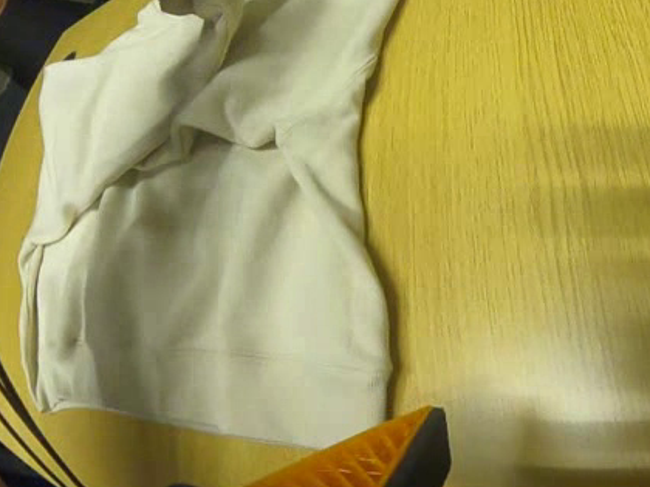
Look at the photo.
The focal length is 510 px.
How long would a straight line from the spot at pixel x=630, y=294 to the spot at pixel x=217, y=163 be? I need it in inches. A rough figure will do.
~11 inches

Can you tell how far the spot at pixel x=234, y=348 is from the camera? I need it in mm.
~282 millimeters

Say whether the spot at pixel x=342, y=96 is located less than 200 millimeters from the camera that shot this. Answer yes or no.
No

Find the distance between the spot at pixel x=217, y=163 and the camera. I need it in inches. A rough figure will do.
~14 inches

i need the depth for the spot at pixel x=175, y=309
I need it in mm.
~315 millimeters

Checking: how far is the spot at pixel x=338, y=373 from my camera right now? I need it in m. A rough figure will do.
~0.24 meters

